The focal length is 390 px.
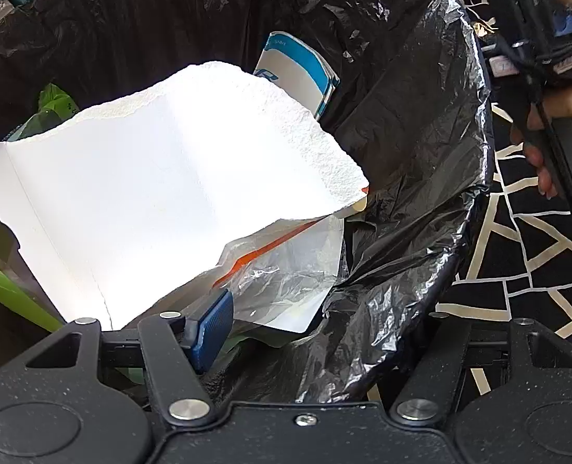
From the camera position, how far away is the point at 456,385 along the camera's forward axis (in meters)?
0.066

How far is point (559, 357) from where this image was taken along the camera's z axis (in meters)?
0.072

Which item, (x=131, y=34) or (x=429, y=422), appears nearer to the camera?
(x=429, y=422)

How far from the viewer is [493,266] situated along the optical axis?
0.296 meters

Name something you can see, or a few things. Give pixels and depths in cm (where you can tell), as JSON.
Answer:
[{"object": "blue-white packet", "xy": [298, 68]}, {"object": "clear plastic bag", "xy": [288, 276]}, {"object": "black bag", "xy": [412, 94]}, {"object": "torn white card", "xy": [163, 188], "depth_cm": 17.5}]

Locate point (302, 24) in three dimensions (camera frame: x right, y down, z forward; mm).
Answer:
(8, -115, 194)

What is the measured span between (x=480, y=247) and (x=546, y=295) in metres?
0.075

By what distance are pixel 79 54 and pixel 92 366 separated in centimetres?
25.3

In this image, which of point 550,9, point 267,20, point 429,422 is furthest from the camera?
point 267,20

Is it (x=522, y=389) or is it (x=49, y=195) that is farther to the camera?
(x=49, y=195)

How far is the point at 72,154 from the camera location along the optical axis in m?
0.178

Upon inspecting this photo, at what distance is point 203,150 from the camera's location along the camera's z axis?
0.584ft

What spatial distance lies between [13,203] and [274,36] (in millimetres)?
176

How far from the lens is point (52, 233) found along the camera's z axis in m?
0.171

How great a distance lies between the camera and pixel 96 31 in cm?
23.3

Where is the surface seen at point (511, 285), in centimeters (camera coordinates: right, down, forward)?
(18.7, 4.8, 28.5)

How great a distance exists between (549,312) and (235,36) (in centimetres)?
32.5

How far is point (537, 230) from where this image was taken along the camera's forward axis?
0.995ft
